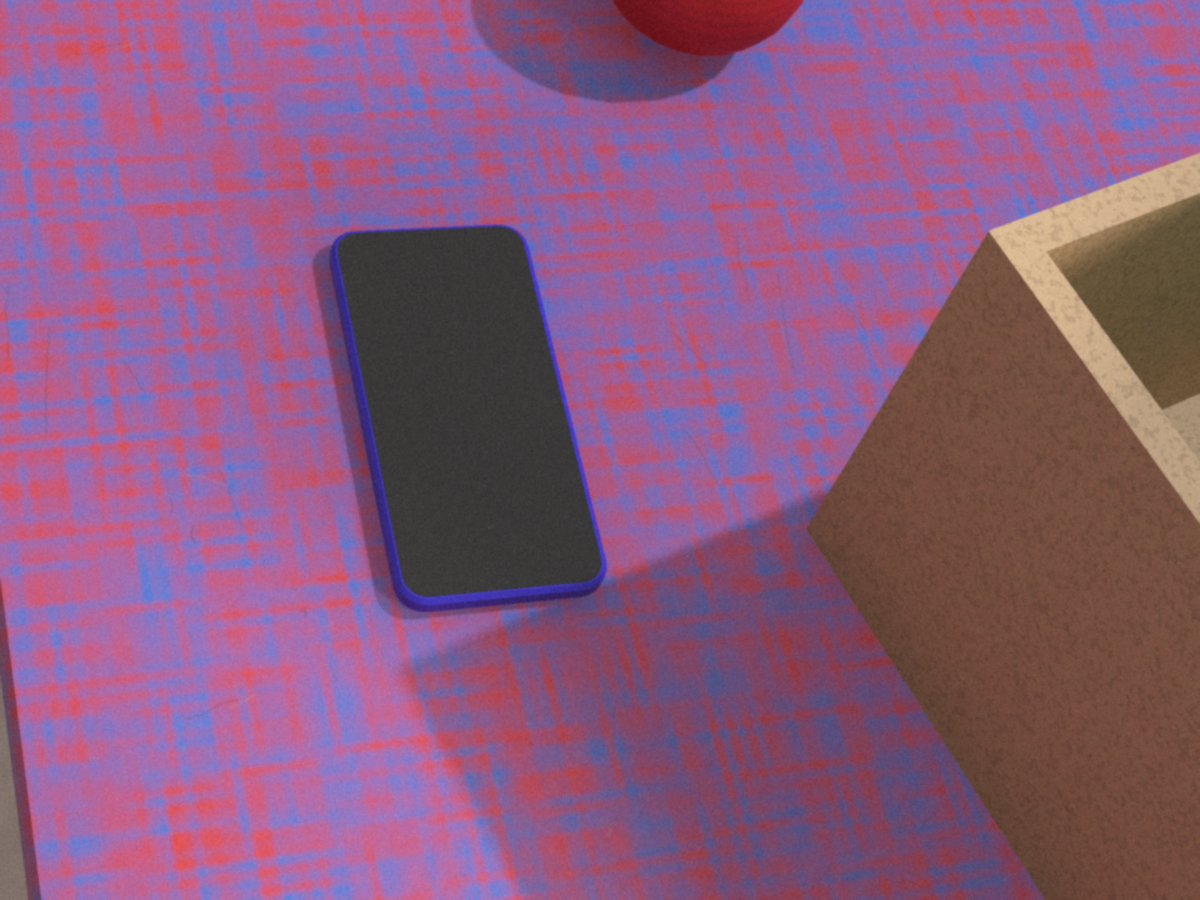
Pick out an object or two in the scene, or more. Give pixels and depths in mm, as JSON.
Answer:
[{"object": "phone", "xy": [464, 418], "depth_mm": 761}]

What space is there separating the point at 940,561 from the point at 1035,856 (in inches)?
3.87

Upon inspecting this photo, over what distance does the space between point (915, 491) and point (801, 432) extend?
0.302 feet

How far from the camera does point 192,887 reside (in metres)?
0.667

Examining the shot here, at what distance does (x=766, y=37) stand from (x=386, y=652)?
286 mm

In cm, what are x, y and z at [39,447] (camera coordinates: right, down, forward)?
(-17.7, -0.1, 73.0)

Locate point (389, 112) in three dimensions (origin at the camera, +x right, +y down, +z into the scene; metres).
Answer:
(-0.076, -0.121, 0.831)

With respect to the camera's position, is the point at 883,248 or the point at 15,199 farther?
the point at 883,248

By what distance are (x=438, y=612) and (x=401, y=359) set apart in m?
0.090

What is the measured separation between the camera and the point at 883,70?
0.897 m

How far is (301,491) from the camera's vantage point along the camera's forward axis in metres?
0.743

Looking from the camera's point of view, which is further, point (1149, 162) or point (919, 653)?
point (1149, 162)

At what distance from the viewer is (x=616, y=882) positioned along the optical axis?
697 millimetres

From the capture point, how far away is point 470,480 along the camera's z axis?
749 millimetres

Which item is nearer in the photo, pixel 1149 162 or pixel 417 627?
pixel 417 627

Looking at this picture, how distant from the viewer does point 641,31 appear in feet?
2.811

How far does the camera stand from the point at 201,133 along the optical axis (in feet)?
2.649

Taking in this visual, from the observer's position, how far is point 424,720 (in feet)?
2.331
